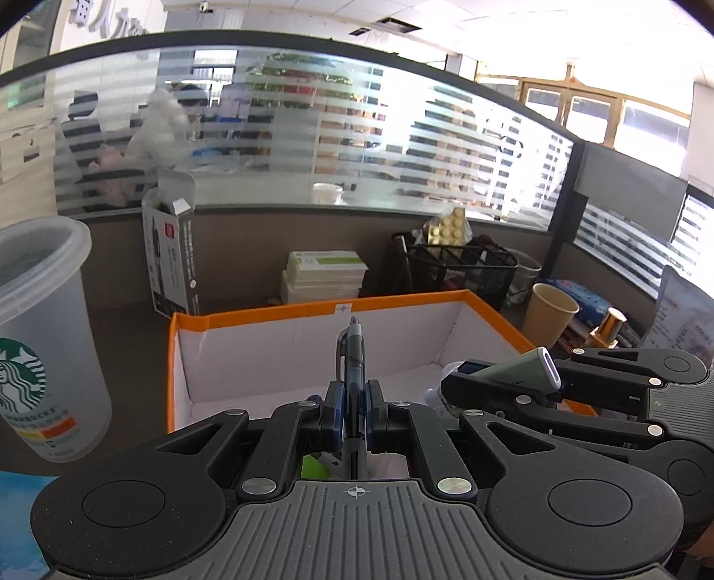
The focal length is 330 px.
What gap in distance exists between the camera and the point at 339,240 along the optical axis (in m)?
0.453

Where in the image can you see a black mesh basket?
(460, 268)

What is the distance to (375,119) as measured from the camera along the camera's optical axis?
0.380 m

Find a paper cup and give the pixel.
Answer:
(551, 312)

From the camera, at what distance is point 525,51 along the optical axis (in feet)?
10.170

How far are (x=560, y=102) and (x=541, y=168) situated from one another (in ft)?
14.408

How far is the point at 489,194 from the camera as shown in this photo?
0.508m

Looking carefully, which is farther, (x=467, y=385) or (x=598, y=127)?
(x=598, y=127)

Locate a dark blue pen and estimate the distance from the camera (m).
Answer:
[354,357], 0.138 m

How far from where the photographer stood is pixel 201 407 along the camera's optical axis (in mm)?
280

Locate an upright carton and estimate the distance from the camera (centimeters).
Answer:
[172,263], 32.3 centimeters

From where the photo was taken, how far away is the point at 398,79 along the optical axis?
356 millimetres

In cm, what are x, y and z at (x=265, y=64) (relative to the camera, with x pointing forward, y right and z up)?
(29.6, -10.6, 27.9)

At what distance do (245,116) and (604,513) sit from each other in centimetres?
42.6

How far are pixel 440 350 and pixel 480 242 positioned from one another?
0.228 metres

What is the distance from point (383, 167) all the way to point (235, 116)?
206mm

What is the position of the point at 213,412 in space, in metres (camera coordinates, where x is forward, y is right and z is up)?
(0.279, -0.134, -0.097)

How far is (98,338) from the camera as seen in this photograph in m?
0.321

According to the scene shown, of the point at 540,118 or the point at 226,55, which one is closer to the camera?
the point at 226,55

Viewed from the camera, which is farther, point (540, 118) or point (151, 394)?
point (540, 118)

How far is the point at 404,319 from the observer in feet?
1.064
